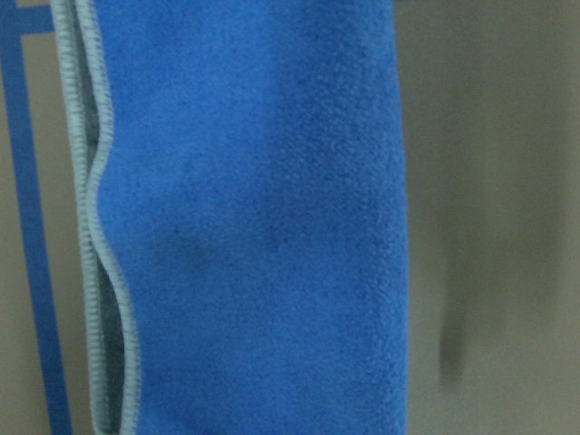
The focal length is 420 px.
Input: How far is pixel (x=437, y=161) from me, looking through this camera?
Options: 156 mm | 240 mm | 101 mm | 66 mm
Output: 156 mm
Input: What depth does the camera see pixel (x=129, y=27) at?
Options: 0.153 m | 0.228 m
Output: 0.153 m
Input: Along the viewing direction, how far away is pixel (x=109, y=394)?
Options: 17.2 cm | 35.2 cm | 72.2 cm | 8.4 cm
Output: 17.2 cm
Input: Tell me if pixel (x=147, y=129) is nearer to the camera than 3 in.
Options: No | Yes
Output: No
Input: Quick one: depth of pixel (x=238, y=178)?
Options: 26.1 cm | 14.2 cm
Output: 14.2 cm
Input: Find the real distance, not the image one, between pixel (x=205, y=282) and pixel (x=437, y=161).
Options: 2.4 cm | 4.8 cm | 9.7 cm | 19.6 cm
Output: 9.7 cm
